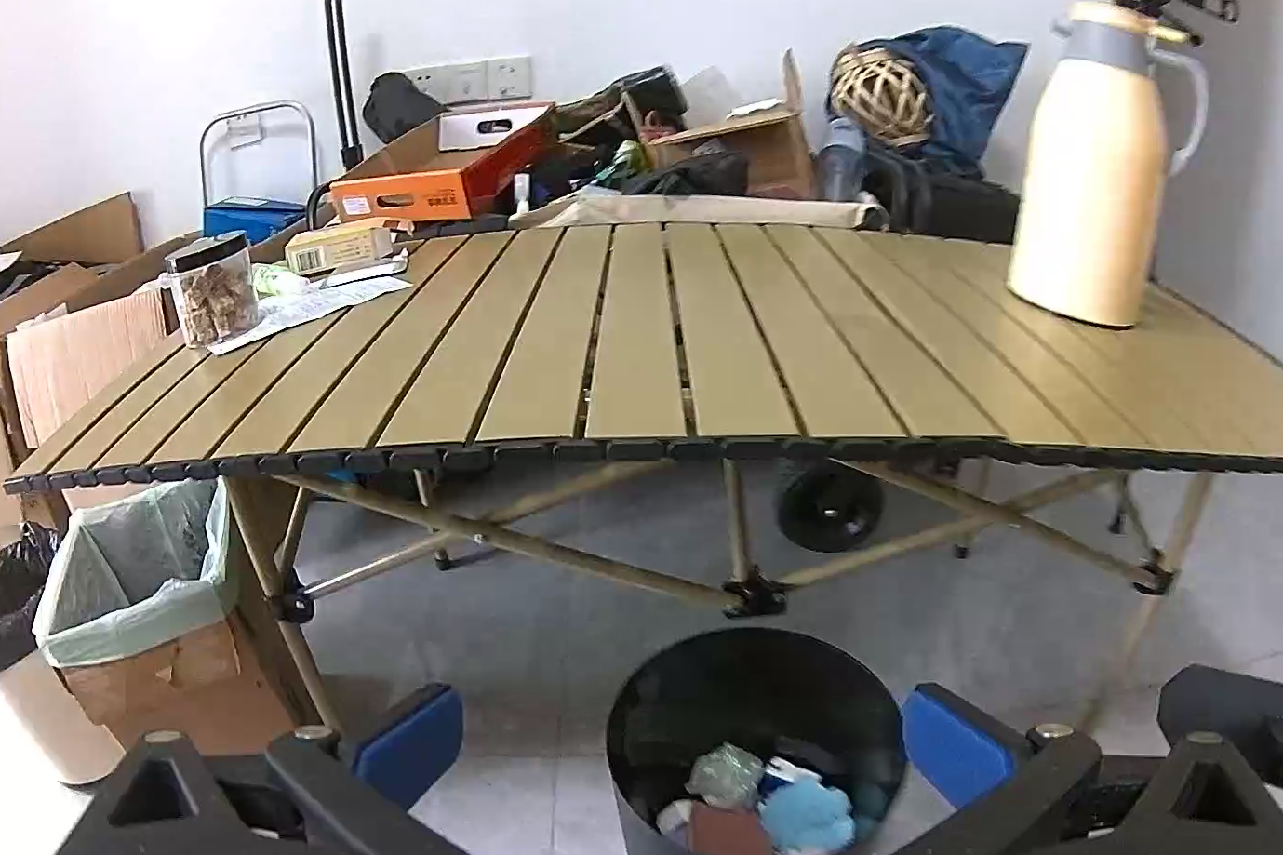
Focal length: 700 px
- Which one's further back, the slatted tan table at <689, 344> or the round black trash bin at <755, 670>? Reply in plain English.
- Checking the slatted tan table at <689, 344> against the round black trash bin at <755, 670>, the farther from the camera turns out to be the round black trash bin.
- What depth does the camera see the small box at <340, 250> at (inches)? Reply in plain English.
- Relative to the camera, the small box at <340, 250> sits at a depth of 27 in.
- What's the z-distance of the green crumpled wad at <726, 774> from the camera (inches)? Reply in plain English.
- Seen from the camera, the green crumpled wad at <726, 774> lies at a depth of 24 in.
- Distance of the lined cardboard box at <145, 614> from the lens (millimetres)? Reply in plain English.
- From the lens, the lined cardboard box at <145, 614> is about 466 mm away.
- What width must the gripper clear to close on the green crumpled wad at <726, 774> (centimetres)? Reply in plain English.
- A gripper closing on the green crumpled wad at <726, 774> needs an opening of about 7 cm.
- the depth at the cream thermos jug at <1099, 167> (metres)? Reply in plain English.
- From the viewpoint of this photo, the cream thermos jug at <1099, 167> is 0.49 m away.
